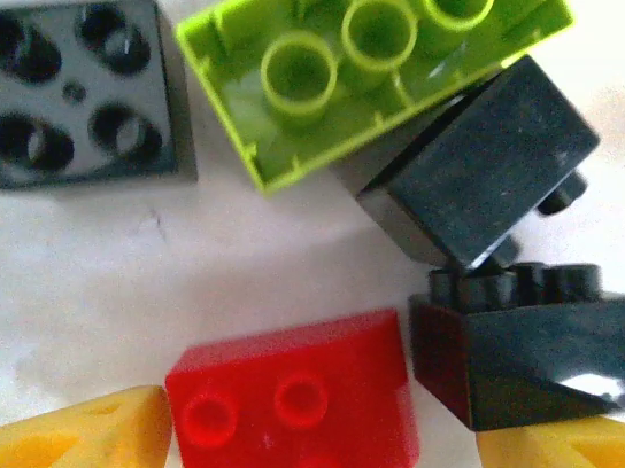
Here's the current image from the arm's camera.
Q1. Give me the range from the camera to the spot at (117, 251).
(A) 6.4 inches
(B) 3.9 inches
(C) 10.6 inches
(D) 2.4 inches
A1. (B) 3.9 inches

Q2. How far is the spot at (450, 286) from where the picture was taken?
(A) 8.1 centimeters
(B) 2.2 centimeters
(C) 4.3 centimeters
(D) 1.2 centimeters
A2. (A) 8.1 centimeters

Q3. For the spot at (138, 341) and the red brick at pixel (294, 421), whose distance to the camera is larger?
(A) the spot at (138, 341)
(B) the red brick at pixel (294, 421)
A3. (A) the spot at (138, 341)

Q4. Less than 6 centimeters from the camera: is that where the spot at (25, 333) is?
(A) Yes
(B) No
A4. (B) No

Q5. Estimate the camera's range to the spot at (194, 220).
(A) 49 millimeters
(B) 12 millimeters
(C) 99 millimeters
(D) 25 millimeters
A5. (C) 99 millimeters

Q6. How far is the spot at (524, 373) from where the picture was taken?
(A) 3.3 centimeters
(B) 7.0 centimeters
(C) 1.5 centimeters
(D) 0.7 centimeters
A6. (B) 7.0 centimeters

